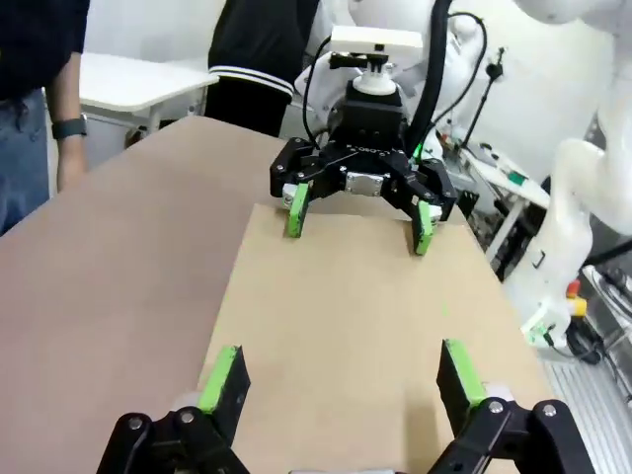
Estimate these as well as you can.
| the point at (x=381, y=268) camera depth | 9 in |
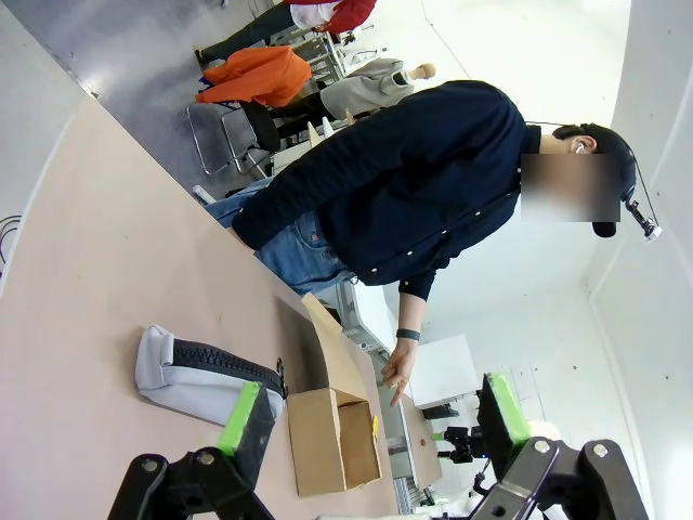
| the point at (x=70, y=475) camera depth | 9 in |
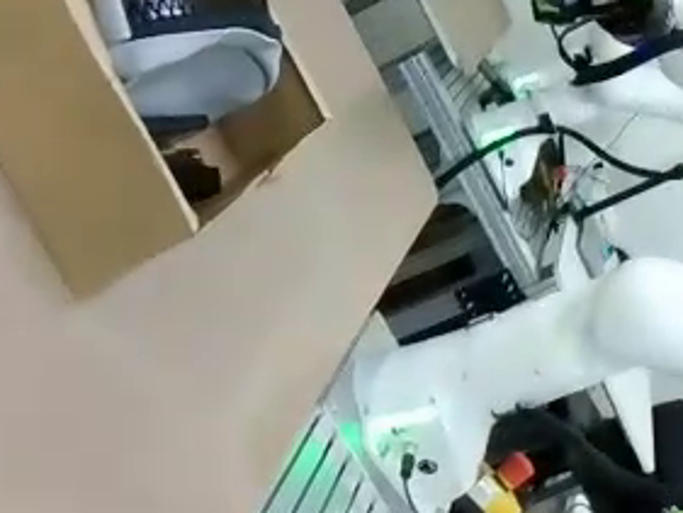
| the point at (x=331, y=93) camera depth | 35 in |
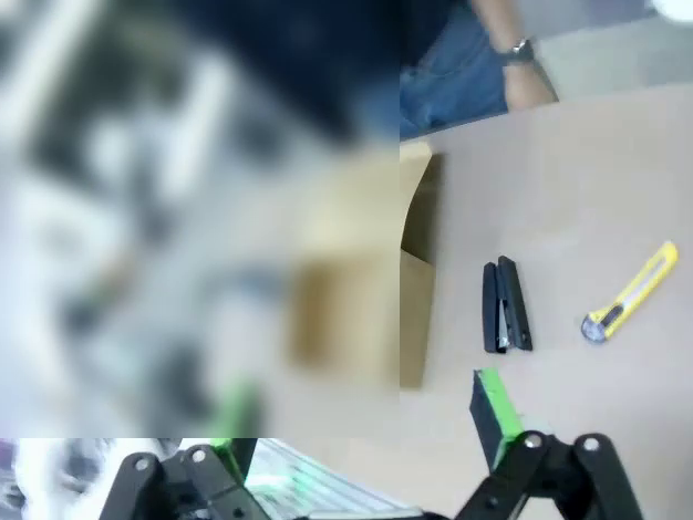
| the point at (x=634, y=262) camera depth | 15 in |
